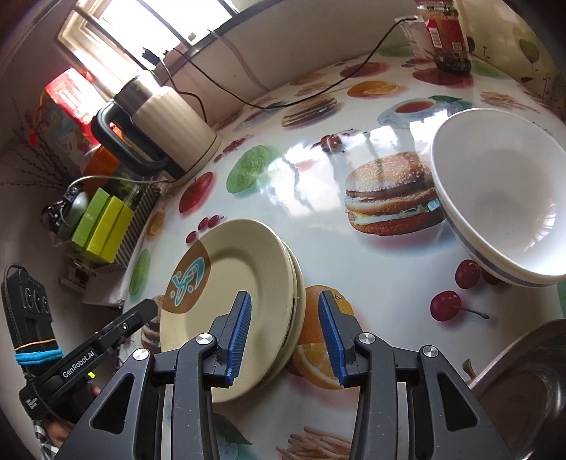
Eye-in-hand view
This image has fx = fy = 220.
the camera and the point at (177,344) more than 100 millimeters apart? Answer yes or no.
Yes

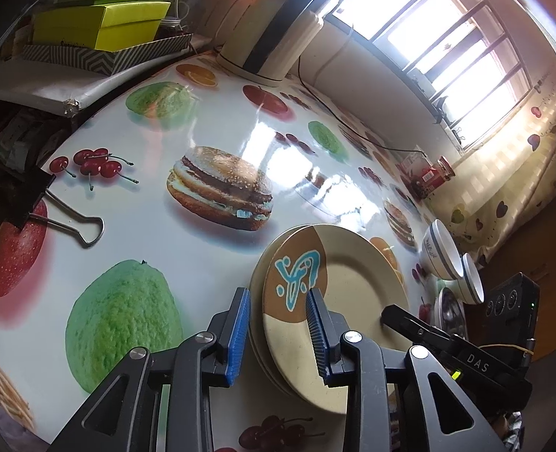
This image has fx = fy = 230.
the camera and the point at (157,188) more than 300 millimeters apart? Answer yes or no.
No

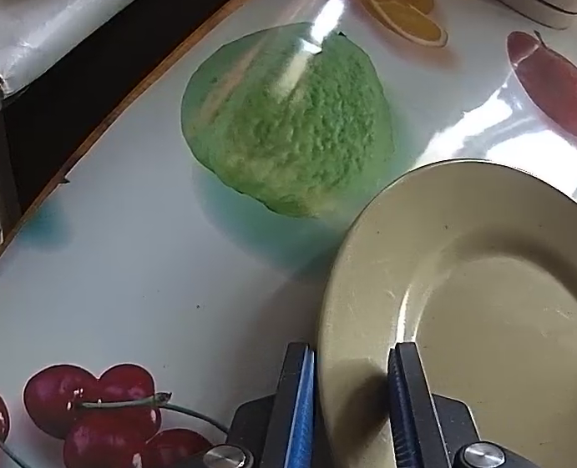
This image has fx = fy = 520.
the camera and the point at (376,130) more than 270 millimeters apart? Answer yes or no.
No

